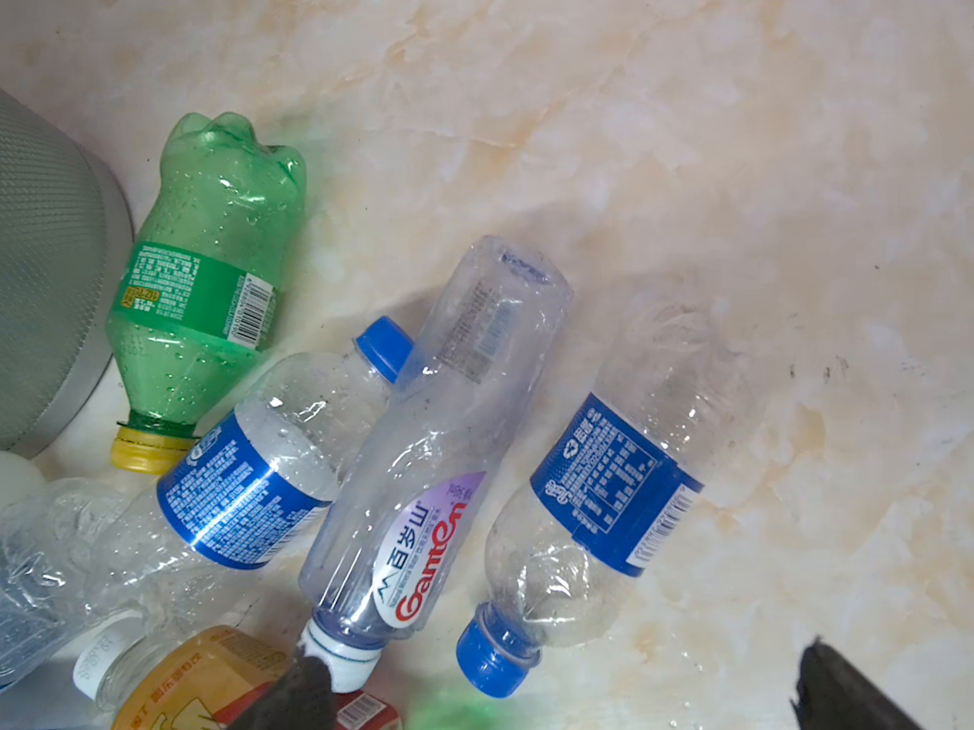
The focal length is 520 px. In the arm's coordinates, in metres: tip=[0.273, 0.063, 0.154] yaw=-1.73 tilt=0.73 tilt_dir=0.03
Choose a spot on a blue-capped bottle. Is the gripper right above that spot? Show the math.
Blue-capped bottle: pixel (582, 527)
Spot straight below the gripper: (604, 598)
Gap right in the image: about -0.007 m
Gap up in the image: about 0.023 m
Image right, in the arm's axes = (cos(yaw), sin(yaw)) = (cos(-1.73), sin(-1.73)) = (-0.159, -0.987)
Image up, in the arm's axes = (-sin(yaw), cos(yaw)) = (0.987, -0.159)
Move = gap right * image right + gap up * image up = -0.007 * (-0.159, -0.987) + 0.023 * (0.987, -0.159) = (0.024, 0.003) m
Goal = tip + move = (0.273, 0.063) + (0.024, 0.003) = (0.297, 0.066) m
Distance to move = sqrt(0.024^2 + 0.003^2) = 0.024 m
Lined up (within 0.02 m)? 0.024 >= 0.02, so no
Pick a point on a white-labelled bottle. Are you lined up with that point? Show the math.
White-labelled bottle: pixel (392, 533)
Spot straight below the gripper: (604, 598)
Gap right in the image: about -0.079 m
Gap up in the image: about 0.022 m
Image right, in the arm's axes = (cos(yaw), sin(yaw)) = (cos(-1.73), sin(-1.73)) = (-0.159, -0.987)
Image up, in the arm's axes = (-sin(yaw), cos(yaw)) = (0.987, -0.159)
Move = gap right * image right + gap up * image up = -0.079 * (-0.159, -0.987) + 0.022 * (0.987, -0.159) = (0.034, 0.074) m
Goal = tip + move = (0.273, 0.063) + (0.034, 0.074) = (0.307, 0.137) m
Distance to move = sqrt(0.034^2 + 0.074^2) = 0.081 m
Lined up (within 0.02 m)? 0.081 >= 0.02, so no
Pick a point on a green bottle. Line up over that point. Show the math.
Green bottle: pixel (192, 315)
Spot straight below the gripper: (604, 598)
Gap right in the image: about -0.176 m
Gap up in the image: about 0.107 m
Image right, in the arm's axes = (cos(yaw), sin(yaw)) = (cos(-1.73), sin(-1.73)) = (-0.159, -0.987)
Image up, in the arm's axes = (-sin(yaw), cos(yaw)) = (0.987, -0.159)
Move = gap right * image right + gap up * image up = -0.176 * (-0.159, -0.987) + 0.107 * (0.987, -0.159) = (0.134, 0.157) m
Goal = tip + move = (0.273, 0.063) + (0.134, 0.157) = (0.407, 0.220) m
Distance to move = sqrt(0.134^2 + 0.157^2) = 0.206 m
Lined up before moving (within 0.02 m)? 0.206 >= 0.02, so no
